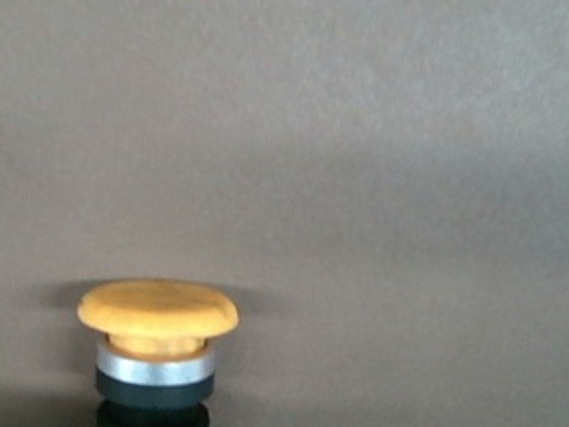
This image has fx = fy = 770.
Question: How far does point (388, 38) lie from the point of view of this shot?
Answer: roughly 0.205 m

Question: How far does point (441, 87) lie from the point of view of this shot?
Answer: roughly 0.211 m

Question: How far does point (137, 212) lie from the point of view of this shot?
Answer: roughly 0.196 m

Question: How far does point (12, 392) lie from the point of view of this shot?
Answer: roughly 0.195 m

